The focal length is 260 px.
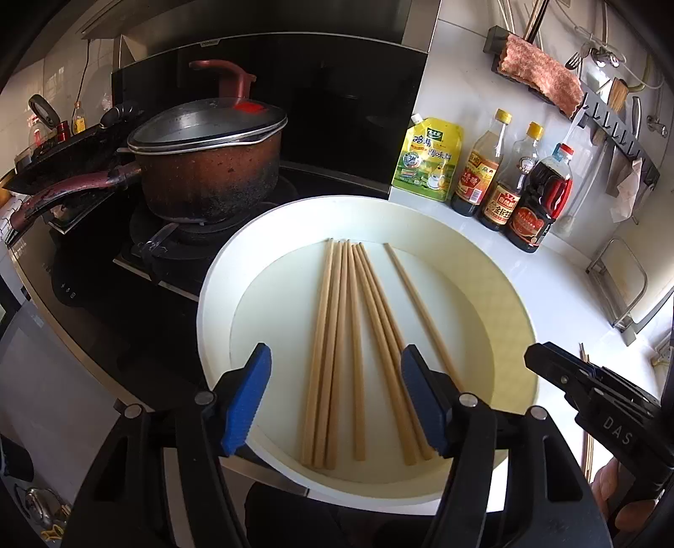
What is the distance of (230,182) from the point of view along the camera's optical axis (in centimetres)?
22.6

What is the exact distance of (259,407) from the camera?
0.169 metres

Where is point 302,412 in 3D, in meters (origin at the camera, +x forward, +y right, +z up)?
(0.171, -0.025, -0.094)

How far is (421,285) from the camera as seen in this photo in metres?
0.285

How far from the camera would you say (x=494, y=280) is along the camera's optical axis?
0.249 m

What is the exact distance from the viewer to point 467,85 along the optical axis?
35.7cm

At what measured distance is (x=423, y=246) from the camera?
306mm

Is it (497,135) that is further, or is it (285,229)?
(497,135)

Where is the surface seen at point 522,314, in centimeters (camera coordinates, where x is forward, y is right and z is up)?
(20.8, 18.6, -3.2)

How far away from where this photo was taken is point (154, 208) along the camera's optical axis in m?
0.227

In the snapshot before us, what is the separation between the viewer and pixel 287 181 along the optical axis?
352mm

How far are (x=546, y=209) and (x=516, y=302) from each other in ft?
1.133

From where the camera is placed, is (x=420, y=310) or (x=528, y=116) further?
(x=528, y=116)

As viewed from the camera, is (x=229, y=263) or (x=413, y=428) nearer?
(x=413, y=428)

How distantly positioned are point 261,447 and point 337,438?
73 mm

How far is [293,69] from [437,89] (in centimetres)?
28.7

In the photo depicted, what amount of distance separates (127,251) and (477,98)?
67.8cm

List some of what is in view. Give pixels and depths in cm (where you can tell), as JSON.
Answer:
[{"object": "cloth", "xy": [538, 76]}, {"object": "wide white bowl", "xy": [218, 269], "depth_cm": 18.3}, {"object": "black stove", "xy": [126, 269], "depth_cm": 25.6}]
